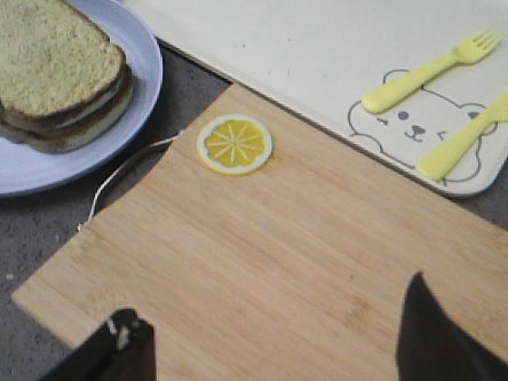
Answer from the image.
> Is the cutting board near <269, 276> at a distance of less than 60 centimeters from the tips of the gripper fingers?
Yes.
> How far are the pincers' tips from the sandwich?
Roughly 37.5 centimeters.
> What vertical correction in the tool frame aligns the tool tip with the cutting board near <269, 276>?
11.4 centimeters down.
